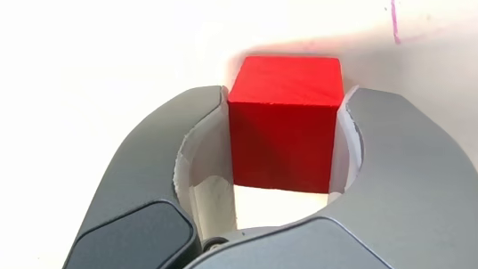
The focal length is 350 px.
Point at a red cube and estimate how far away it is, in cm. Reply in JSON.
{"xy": [265, 139], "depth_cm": 12.1}
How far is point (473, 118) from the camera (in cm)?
15.2
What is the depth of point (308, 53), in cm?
15.2
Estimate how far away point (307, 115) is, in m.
0.113
